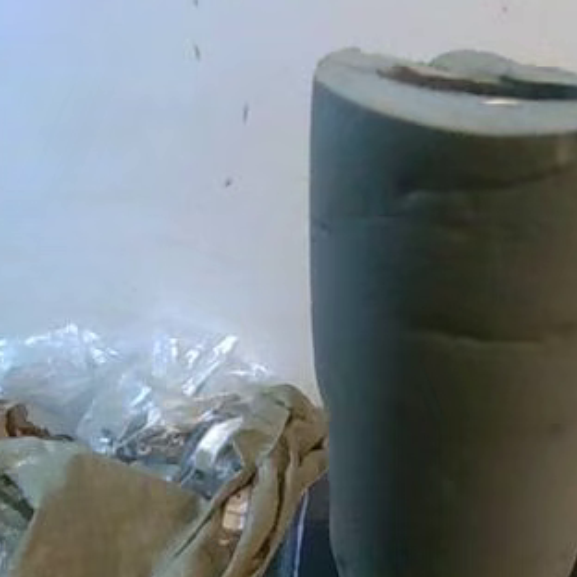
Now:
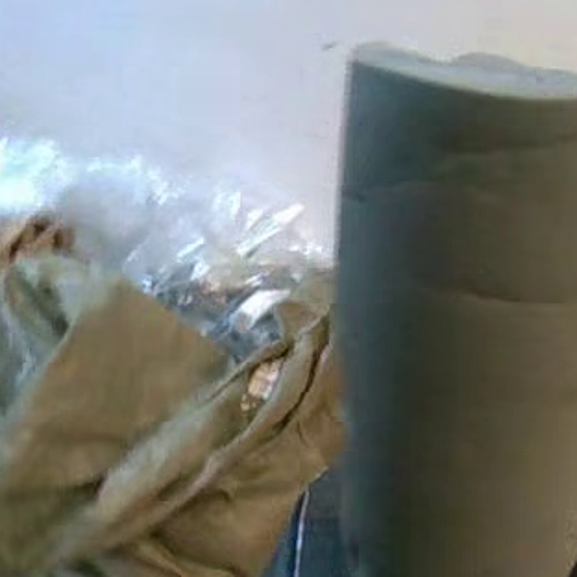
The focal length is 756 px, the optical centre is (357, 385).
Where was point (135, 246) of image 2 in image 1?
[86, 409]
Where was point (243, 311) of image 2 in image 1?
[202, 448]
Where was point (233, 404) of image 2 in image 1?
[211, 543]
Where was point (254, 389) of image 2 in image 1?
[228, 523]
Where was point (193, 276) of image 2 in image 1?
[147, 425]
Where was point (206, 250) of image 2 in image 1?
[154, 397]
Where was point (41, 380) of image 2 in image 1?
[17, 566]
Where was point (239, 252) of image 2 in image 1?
[187, 392]
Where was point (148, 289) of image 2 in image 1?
[107, 446]
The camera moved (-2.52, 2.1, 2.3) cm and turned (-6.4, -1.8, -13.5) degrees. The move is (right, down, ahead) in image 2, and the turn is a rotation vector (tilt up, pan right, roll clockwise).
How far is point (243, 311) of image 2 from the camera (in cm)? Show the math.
In image 1: (202, 448)
Lens distortion: small
With the camera's turn undone = (202, 448) rotated by (6.4, 1.8, 13.5) degrees = (226, 329)
Parallax in y = 329 − 311 = 18 px
Pixels from centre = 329 − 385 = -56 px
Depth = (focal length × move down − pixels from centre × move ahead) / parallax = (756 × 2.1 − (-56) × 2.3) / 18 = (1587.6 − (-128.8)) / 18 = 1716.4 / 18 = 95.4 cm
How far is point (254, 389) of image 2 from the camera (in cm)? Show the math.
In image 1: (228, 523)
Lens distortion: small
With the camera's turn undone = (228, 523) rotated by (6.4, 1.8, 13.5) degrees = (235, 407)
Parallax in x = 235 − 254 = -19 px
Pixels from centre = 235 − 357 = -122 px
Depth = (focal length × move right − pixels from centre × move ahead) / parallax = (756 × (-2.52) − (-122) × 2.3) / (-19) = (-1905.12 − (-280.6)) / (-19) = -1624.52 / (-19) = 85.5 cm
